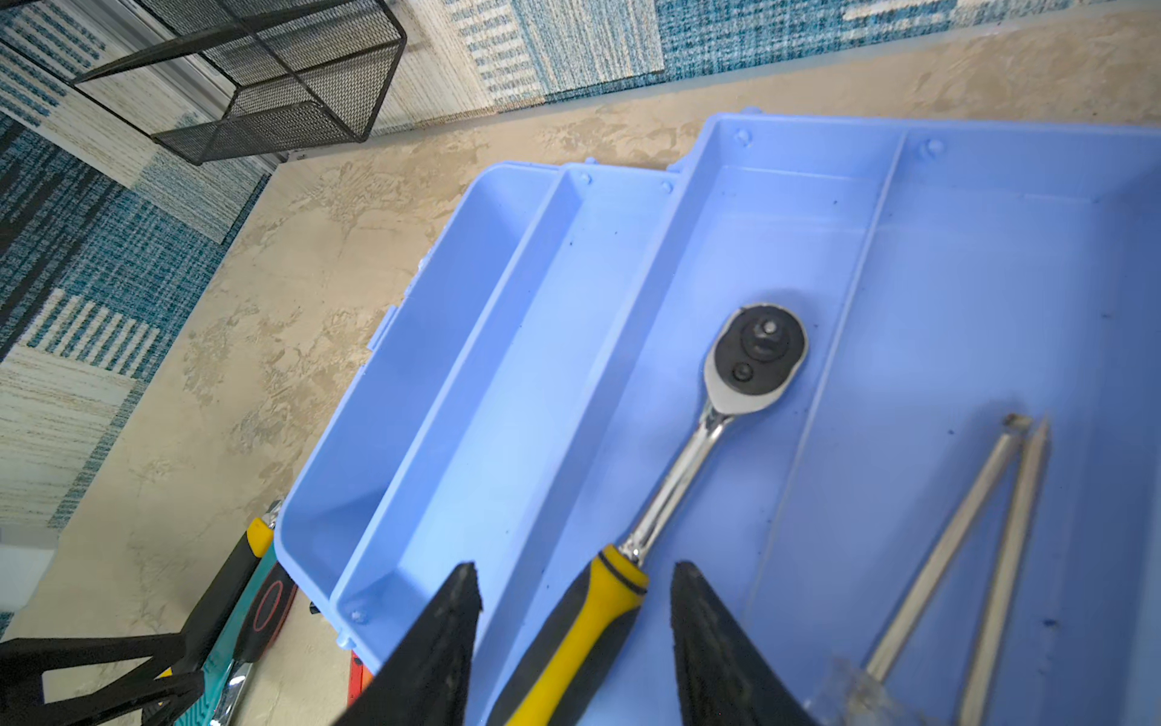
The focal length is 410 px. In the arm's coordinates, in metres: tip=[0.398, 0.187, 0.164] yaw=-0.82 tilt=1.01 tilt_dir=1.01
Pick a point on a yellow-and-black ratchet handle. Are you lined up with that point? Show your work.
Yellow-and-black ratchet handle: at (590, 622)
Spot straight below the gripper: (599, 591)
Offset right in the picture ≈ -0.003 m
Offset up in the picture ≈ -0.007 m
Picture right, in the arm's axes = (cos(yaw), sin(yaw)) = (cos(-0.82), sin(-0.82)) = (0.682, -0.731)
Picture up, in the arm's axes = (-sin(yaw), cos(yaw)) = (0.731, 0.682)
Move = offset right * picture right + offset up * picture up = -0.003 * (0.682, -0.731) + (-0.007) * (0.731, 0.682) = (-0.007, -0.003) m
Goal = tip + move = (0.398, 0.187) + (-0.007, -0.003) = (0.391, 0.184) m
Distance to move = sqrt((-0.007)^2 + (-0.003)^2) = 0.008 m
Lined up (within 0.02 m)? 0.008 < 0.02, so yes
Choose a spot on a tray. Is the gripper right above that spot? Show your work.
Tray: at (942, 264)
Spot straight below the gripper: (599, 591)
Offset right in the picture ≈ 0.110 m
Offset up in the picture ≈ 0.081 m
Picture right, in the arm's axes = (cos(yaw), sin(yaw)) = (cos(-0.82), sin(-0.82)) = (0.682, -0.731)
Picture up, in the arm's axes = (-sin(yaw), cos(yaw)) = (0.731, 0.682)
Move = offset right * picture right + offset up * picture up = 0.110 * (0.682, -0.731) + 0.081 * (0.731, 0.682) = (0.134, -0.025) m
Goal = tip + move = (0.398, 0.187) + (0.134, -0.025) = (0.532, 0.162) m
Distance to move = sqrt(0.134^2 + (-0.025)^2) = 0.136 m
Lined up (within 0.02 m)? 0.136 >= 0.02, so no
